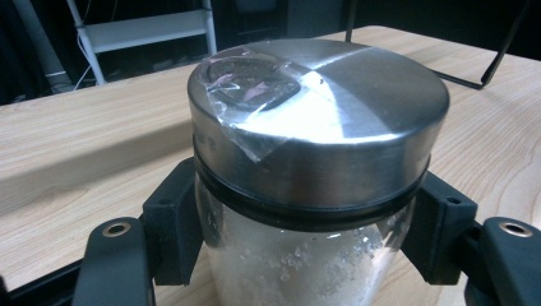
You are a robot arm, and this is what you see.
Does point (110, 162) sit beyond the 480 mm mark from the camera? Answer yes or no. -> no
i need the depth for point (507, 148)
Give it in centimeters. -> about 19.6 cm
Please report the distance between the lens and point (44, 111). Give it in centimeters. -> about 25.1 cm
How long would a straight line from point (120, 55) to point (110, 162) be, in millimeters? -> about 1871 mm
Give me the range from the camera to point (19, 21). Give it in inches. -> about 55.6 in
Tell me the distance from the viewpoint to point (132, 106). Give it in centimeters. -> about 26.1 cm
